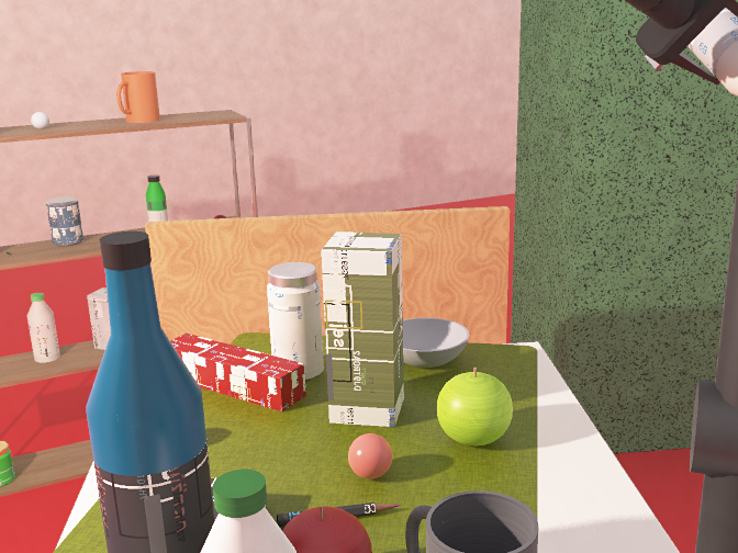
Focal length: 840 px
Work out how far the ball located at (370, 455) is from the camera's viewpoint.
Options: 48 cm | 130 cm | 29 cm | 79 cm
79 cm
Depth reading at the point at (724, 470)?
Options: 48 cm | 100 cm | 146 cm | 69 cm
48 cm
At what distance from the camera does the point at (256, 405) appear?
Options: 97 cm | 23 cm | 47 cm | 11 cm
97 cm
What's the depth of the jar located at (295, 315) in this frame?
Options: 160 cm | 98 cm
98 cm
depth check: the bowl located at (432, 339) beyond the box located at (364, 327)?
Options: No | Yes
Yes
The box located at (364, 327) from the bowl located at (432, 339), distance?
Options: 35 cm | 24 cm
24 cm
